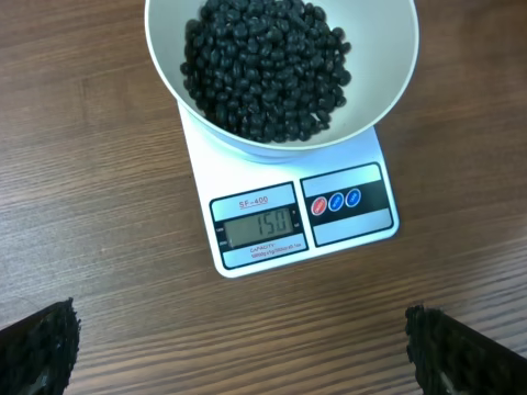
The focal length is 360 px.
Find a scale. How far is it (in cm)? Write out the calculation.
Location: (295, 210)
Endpoints: (199, 194), (381, 153)
Apparent size = √((381 − 199)² + (194 − 153)²) = 187 px
Real size ≈ 15.0 cm
Distance from the camera = focal length × real size ÷ apparent size = 360 × 15.0 ÷ 187 = 28.9 cm
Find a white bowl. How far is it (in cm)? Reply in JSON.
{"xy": [378, 22], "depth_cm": 25.2}
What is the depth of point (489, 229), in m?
0.310
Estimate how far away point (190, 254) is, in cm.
28.7
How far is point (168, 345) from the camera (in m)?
0.274
